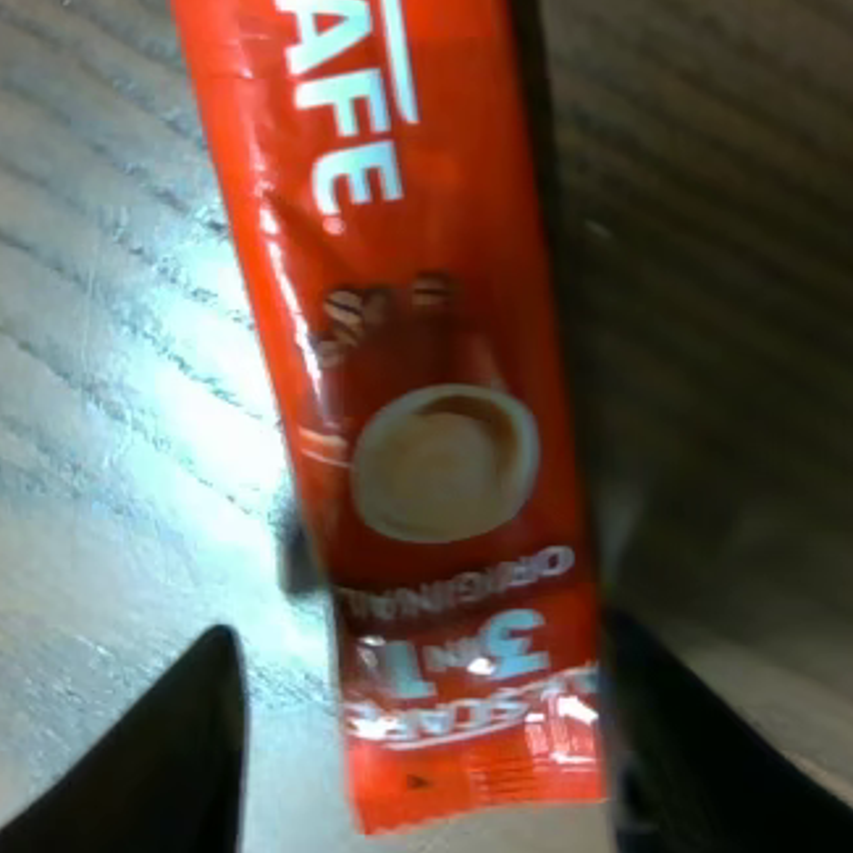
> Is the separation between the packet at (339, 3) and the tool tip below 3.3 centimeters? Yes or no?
no
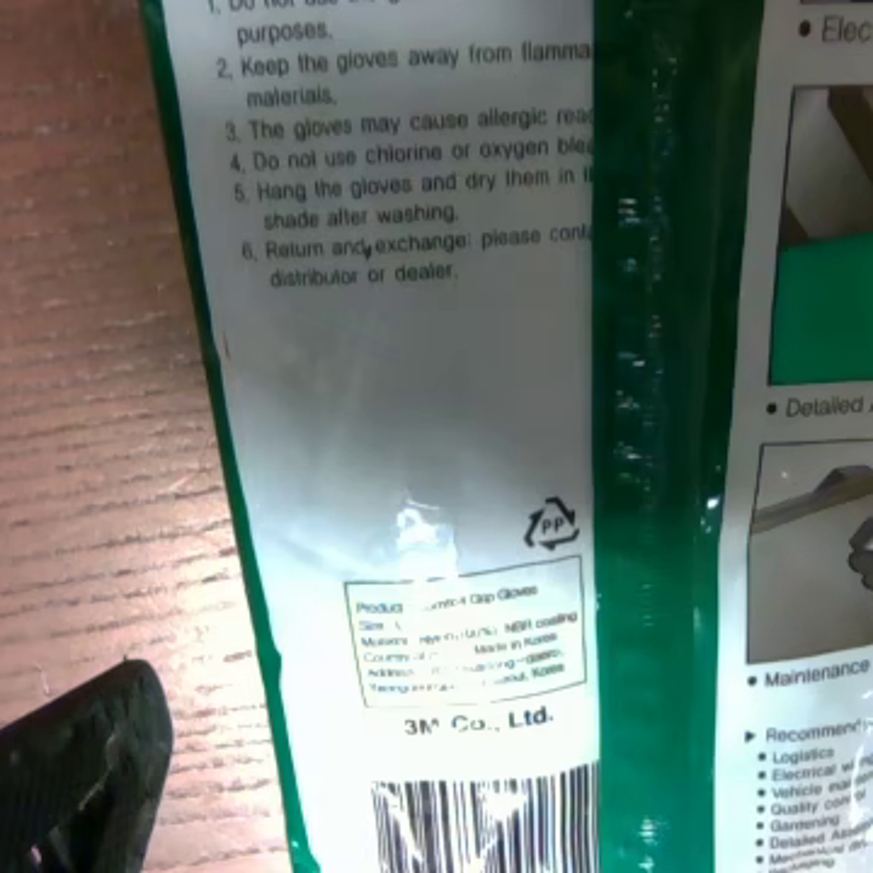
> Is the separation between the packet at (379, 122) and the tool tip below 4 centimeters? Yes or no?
no
